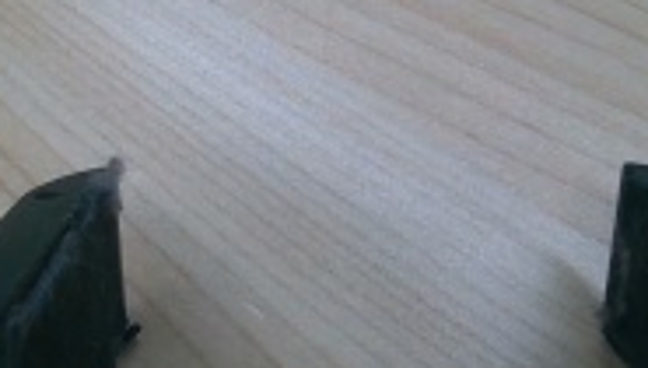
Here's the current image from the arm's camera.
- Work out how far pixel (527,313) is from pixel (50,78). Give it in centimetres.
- As the crow flies, pixel (527,313) to pixel (50,78) is 11.6 centimetres.
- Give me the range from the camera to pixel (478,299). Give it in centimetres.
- Pixel (478,299) appears at a camera distance of 14.6 centimetres.
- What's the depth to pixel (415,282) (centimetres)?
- The estimated depth of pixel (415,282) from the camera is 14.8 centimetres.
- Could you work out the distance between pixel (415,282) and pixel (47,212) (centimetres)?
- From pixel (415,282) to pixel (47,212) it is 8.0 centimetres.
